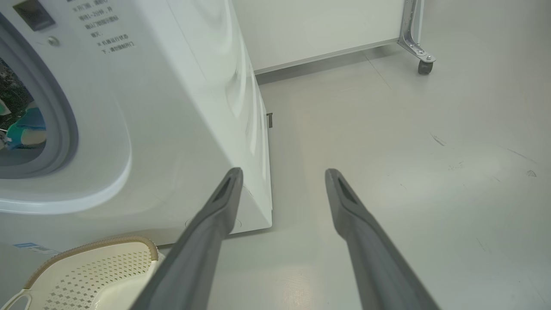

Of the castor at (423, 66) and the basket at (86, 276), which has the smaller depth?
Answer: the basket
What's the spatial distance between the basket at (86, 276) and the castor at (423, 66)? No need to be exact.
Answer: approximately 1.06 m
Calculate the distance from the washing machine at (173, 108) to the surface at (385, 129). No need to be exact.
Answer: approximately 0.56 m
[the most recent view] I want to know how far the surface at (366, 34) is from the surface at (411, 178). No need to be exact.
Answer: approximately 0.53 m
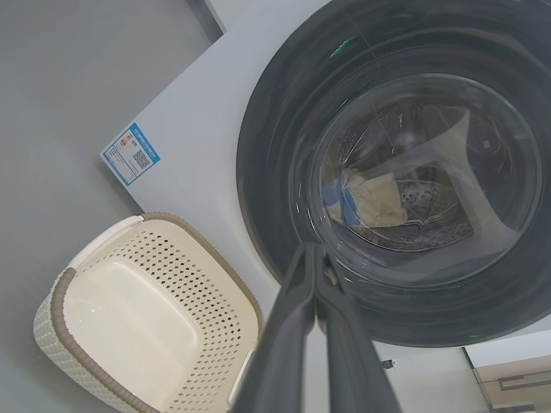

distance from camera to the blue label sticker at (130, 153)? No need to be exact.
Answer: approximately 0.40 m
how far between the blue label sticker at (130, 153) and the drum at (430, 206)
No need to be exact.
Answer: approximately 0.40 m
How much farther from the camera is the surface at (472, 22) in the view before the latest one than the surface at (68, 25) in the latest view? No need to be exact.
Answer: 0.35 m
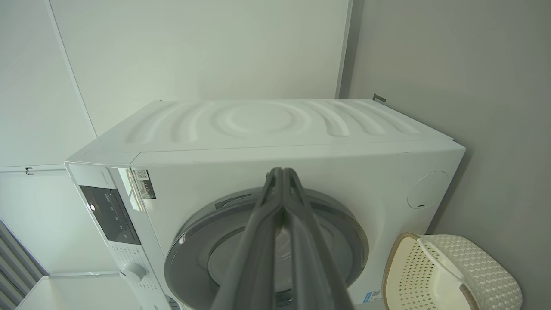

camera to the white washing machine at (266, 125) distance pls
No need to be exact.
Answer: approximately 0.51 m
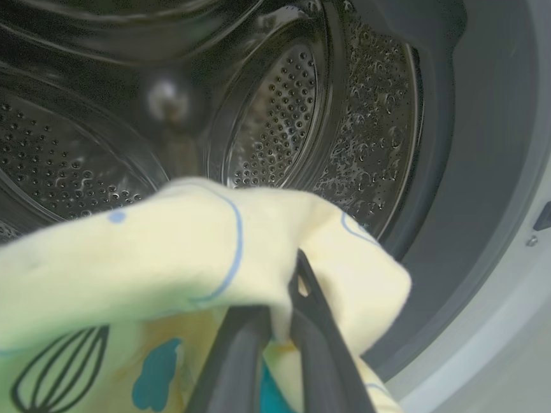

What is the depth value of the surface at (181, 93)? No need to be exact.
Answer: approximately 0.31 m
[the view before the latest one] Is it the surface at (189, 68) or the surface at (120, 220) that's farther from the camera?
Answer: the surface at (189, 68)
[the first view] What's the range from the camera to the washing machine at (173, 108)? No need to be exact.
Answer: approximately 0.20 m
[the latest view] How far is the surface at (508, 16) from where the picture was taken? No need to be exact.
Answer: approximately 0.11 m
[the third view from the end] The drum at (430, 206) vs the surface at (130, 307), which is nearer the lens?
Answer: the drum at (430, 206)
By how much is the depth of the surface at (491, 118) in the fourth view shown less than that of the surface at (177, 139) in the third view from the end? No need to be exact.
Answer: 0.23 m
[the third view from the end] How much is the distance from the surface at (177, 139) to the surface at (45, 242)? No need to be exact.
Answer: approximately 0.21 m
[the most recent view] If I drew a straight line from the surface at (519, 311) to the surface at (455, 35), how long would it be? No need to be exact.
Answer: approximately 0.18 m
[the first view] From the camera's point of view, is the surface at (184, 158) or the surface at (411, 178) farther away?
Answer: the surface at (411, 178)
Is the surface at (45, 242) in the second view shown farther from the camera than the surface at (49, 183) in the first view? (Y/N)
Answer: Y
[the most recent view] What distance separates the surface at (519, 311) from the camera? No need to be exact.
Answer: approximately 0.21 m
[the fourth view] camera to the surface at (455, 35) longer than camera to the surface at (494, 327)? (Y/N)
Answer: N
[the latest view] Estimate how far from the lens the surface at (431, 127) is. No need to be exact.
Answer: approximately 0.18 m
